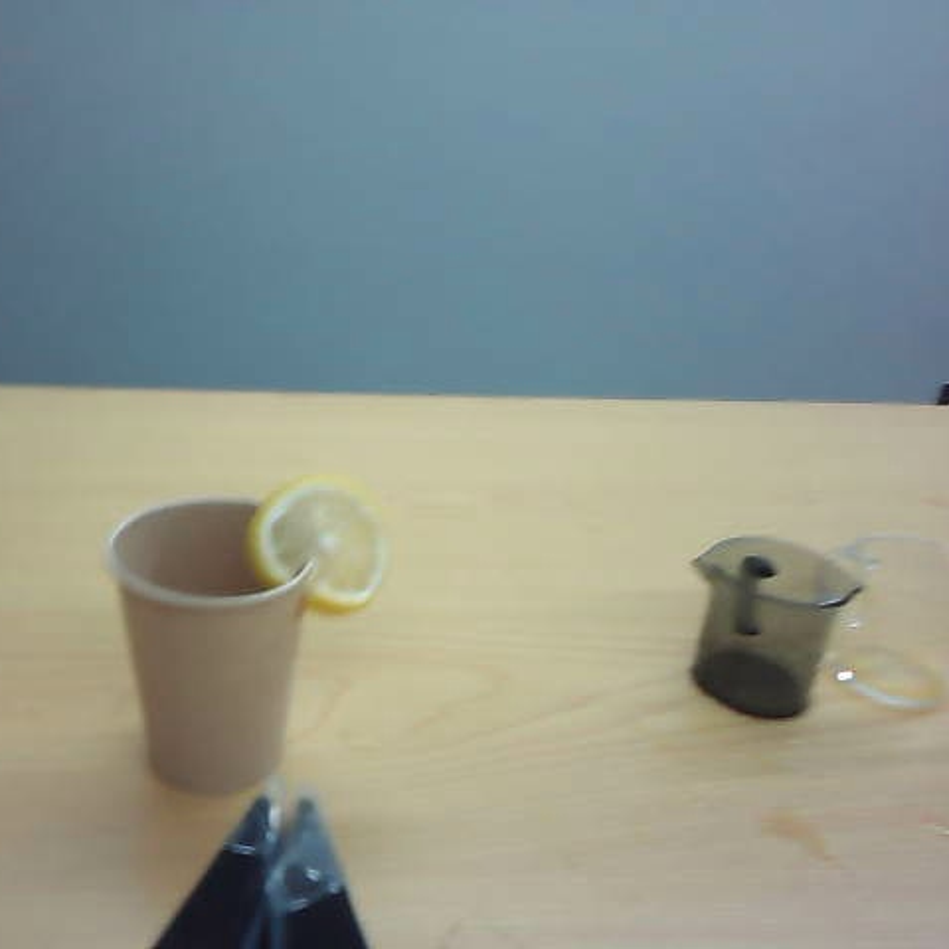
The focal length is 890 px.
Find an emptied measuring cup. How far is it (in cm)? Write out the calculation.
Pixel: (756, 667)
Edges: (719, 699), (792, 543)
Size in the image = √((792 − 719)² + (699 − 543)²) = 172 px
Actual size ≈ 8.1 cm
Depth = focal length × actual size ÷ size in the image = 890 × 8.1 ÷ 172 = 41.9 cm
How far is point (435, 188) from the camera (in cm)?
138.0
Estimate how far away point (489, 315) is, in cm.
150.5
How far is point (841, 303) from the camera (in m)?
1.976
